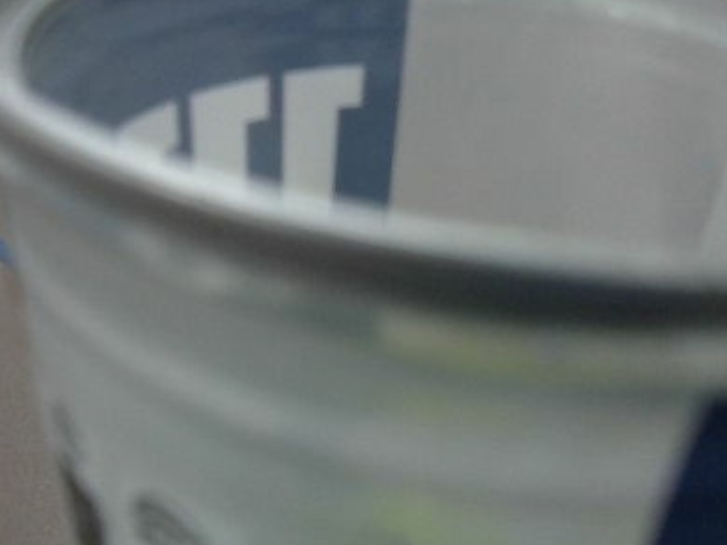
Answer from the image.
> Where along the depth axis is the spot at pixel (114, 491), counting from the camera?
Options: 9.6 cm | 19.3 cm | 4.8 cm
9.6 cm
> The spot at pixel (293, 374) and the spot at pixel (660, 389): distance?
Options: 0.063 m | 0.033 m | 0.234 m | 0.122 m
0.033 m
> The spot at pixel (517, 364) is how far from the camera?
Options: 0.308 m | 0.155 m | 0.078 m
0.078 m
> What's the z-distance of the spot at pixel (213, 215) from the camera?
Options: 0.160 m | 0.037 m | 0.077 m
0.077 m
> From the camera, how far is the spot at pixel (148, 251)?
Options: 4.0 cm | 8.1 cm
8.1 cm
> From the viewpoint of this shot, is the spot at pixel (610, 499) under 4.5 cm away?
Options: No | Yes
No
